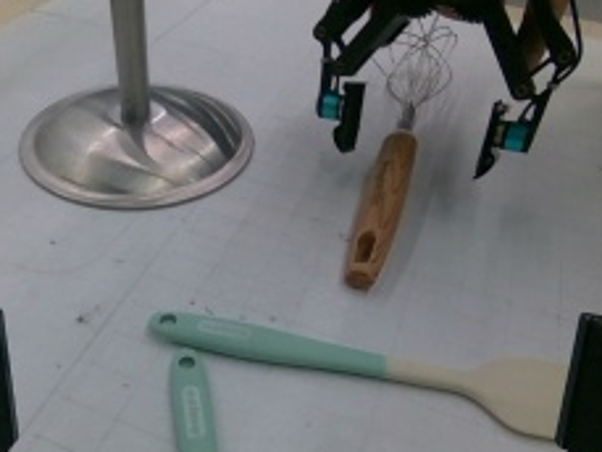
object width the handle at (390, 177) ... 22 mm
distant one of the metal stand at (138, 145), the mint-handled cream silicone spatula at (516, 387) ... the metal stand
